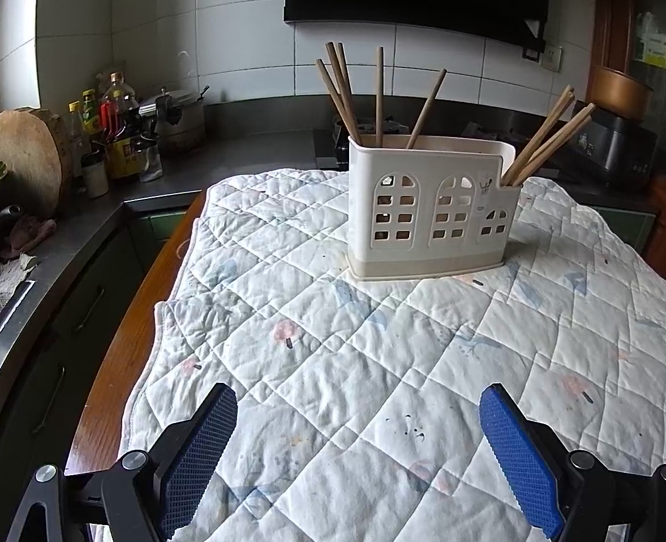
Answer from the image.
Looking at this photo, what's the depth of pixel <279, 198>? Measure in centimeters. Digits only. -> 57.0
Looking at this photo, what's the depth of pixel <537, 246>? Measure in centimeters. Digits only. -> 44.6
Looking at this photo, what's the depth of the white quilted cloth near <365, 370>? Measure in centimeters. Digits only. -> 27.6
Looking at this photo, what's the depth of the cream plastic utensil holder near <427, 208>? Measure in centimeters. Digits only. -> 33.5
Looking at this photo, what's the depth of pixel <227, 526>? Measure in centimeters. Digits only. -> 16.9
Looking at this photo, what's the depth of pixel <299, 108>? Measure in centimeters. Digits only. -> 107.9
